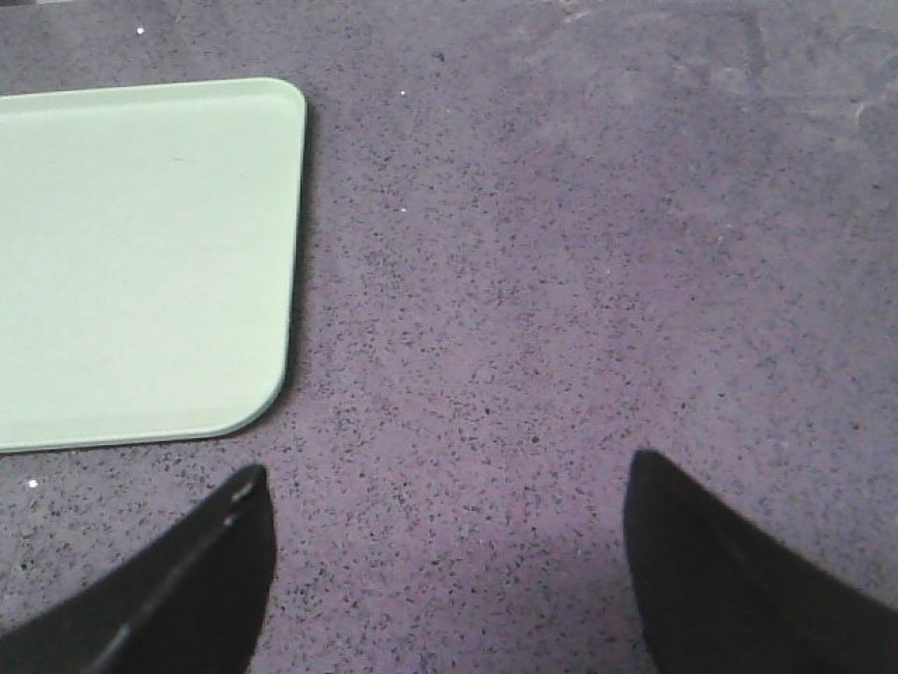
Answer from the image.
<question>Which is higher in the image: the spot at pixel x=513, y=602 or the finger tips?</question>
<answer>The finger tips.</answer>
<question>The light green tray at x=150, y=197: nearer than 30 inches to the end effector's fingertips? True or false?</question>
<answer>True.</answer>
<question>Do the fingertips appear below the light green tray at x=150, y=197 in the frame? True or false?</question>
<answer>True.</answer>
